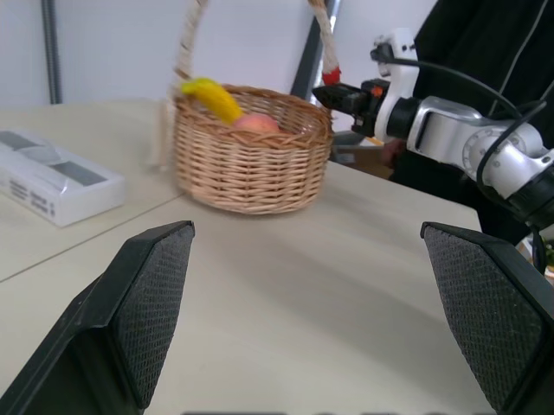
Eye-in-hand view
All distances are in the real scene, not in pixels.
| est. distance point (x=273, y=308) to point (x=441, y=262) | 20.9 cm. |
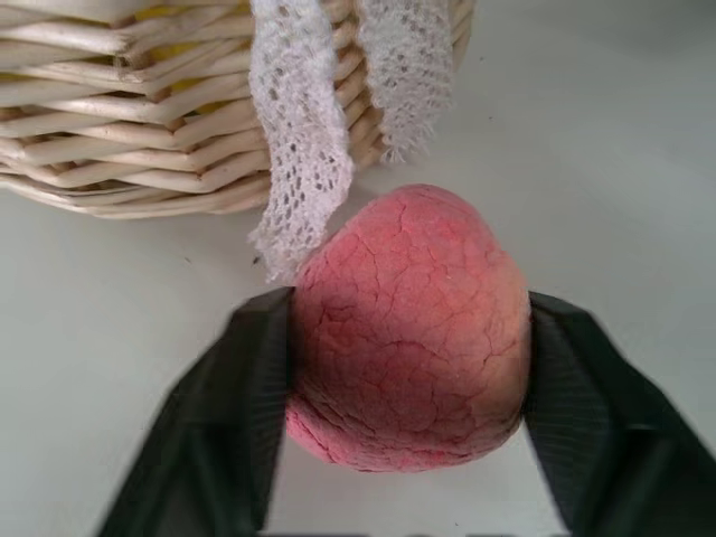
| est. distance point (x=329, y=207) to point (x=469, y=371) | 4.8 cm. |
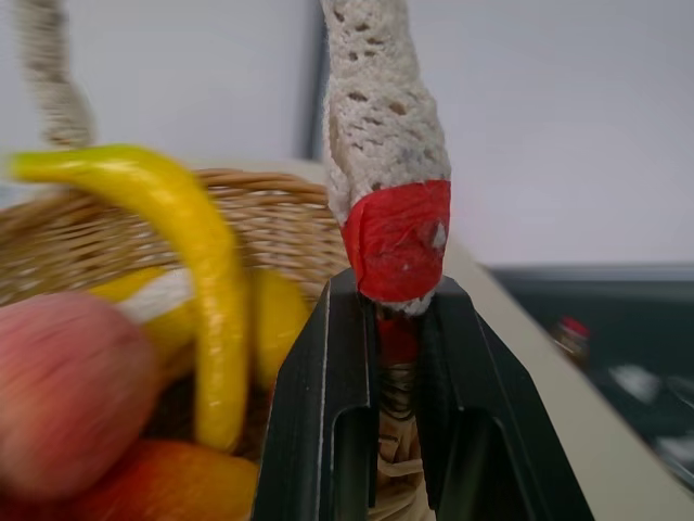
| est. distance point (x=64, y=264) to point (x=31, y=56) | 9.2 cm. |
